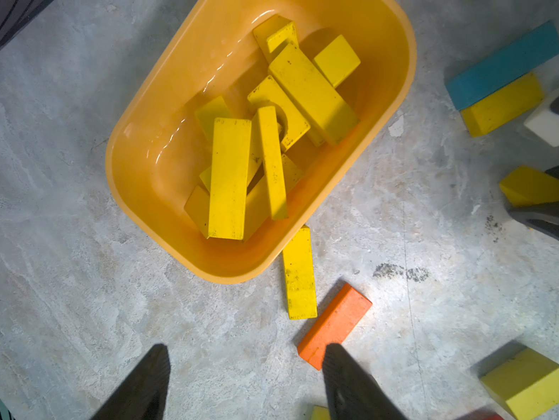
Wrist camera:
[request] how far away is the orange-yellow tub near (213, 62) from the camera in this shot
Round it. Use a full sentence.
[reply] The orange-yellow tub appears at a camera distance of 9 inches.
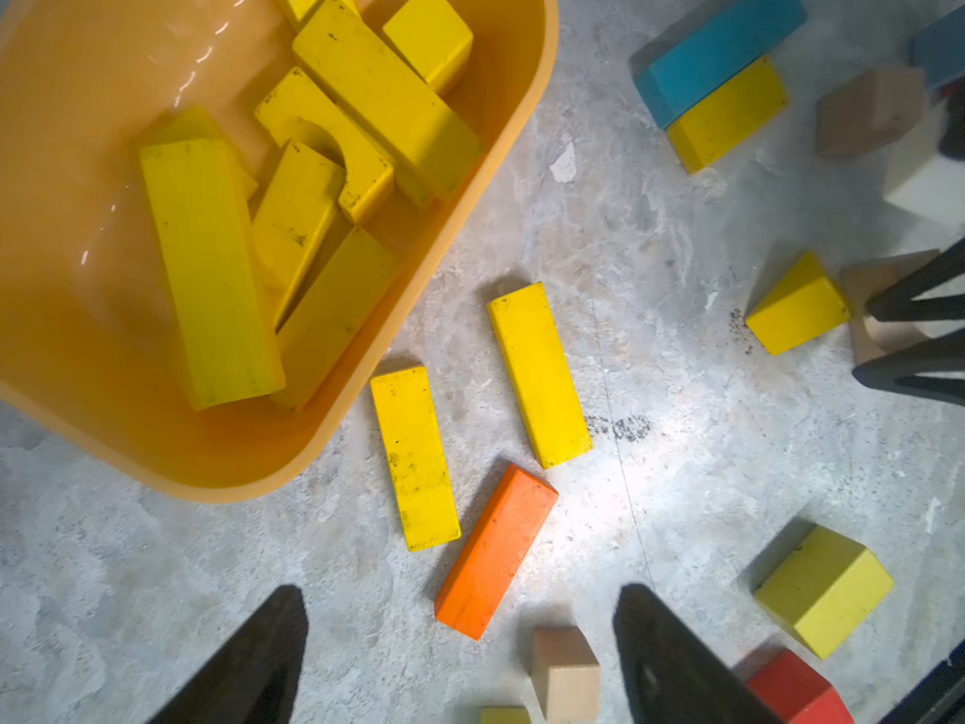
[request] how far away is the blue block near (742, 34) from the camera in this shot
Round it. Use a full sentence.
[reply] The blue block near (742, 34) appears at a camera distance of 8 inches.
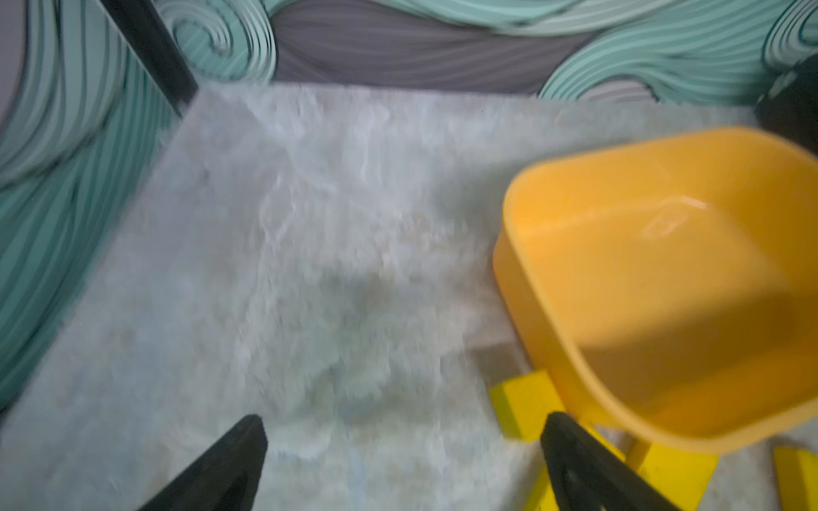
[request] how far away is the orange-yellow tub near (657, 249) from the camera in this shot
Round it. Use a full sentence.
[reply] The orange-yellow tub appears at a camera distance of 9 inches.
